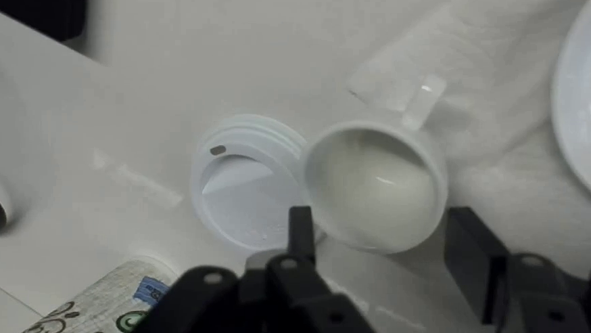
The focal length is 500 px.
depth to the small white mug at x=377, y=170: 23.6 cm
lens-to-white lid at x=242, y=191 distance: 28.4 cm
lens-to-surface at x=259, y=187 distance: 28.0 cm
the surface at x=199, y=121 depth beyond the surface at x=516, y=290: 18.6 cm
